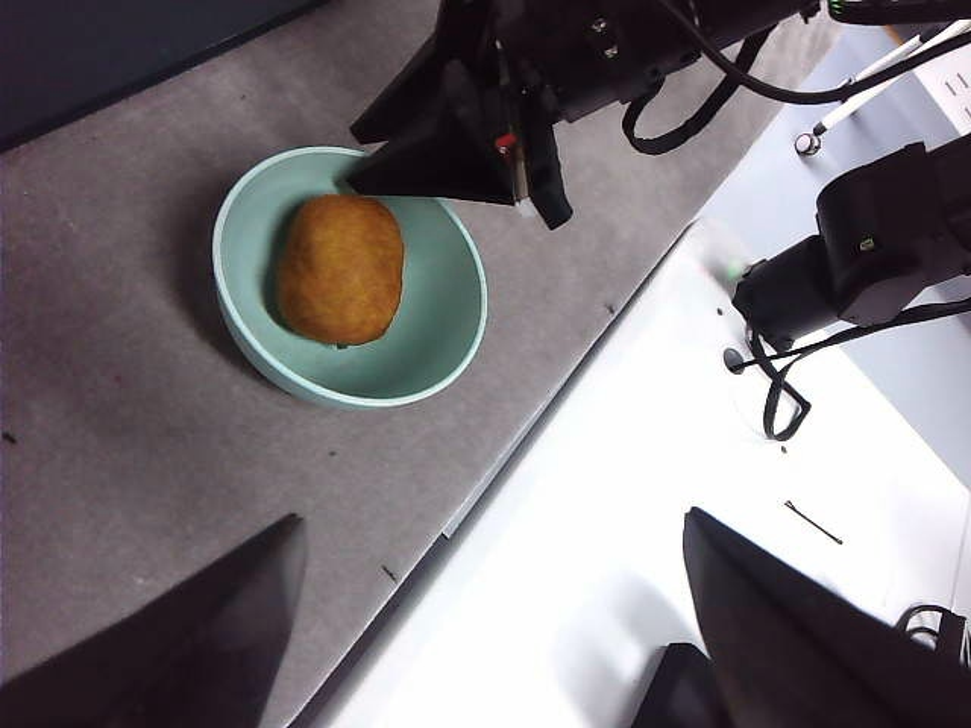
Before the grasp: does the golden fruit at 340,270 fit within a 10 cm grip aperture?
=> Yes.
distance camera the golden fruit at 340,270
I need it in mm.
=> About 293 mm.
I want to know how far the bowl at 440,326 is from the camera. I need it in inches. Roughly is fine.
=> About 13 in.
